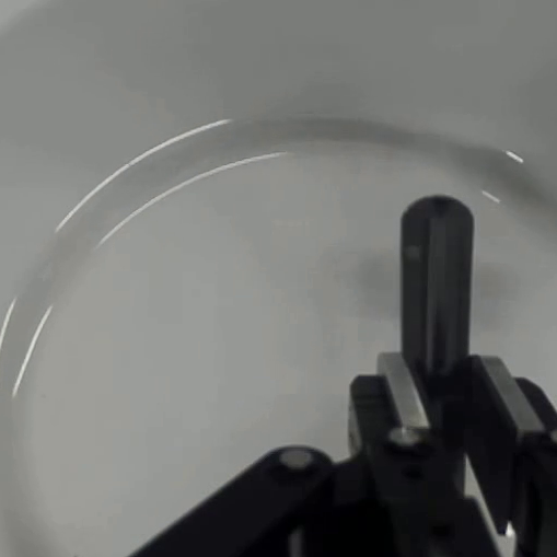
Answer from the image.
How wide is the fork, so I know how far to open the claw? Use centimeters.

1.5 centimeters

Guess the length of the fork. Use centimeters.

3.9 centimeters

